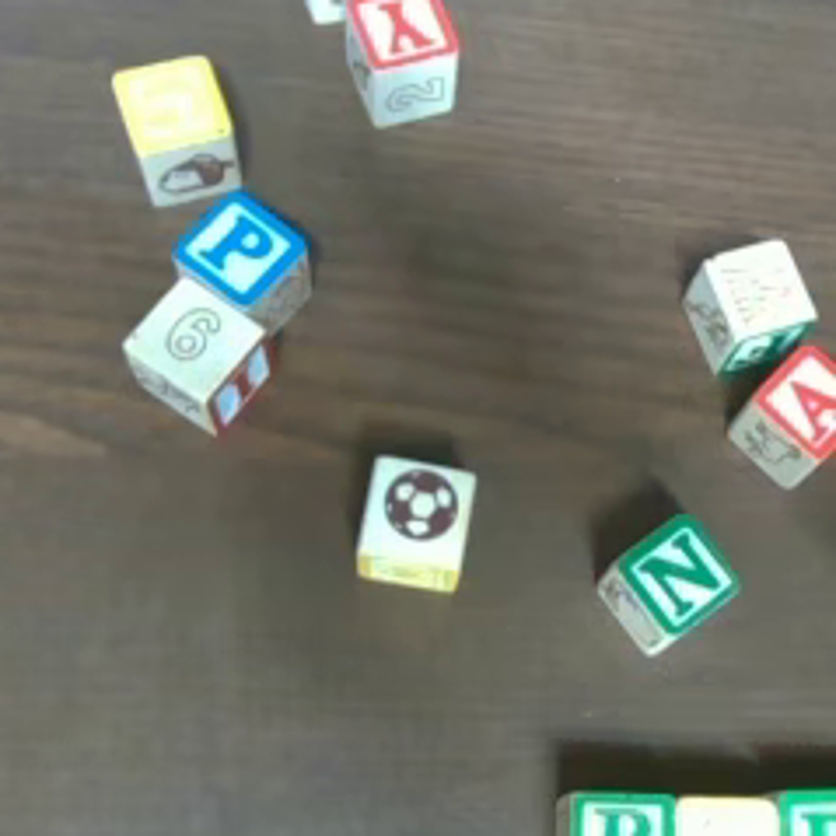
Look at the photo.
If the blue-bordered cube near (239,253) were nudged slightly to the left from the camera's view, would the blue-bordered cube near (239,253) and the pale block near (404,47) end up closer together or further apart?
Further apart.

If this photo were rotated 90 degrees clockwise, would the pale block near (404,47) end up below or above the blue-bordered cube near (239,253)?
Below.

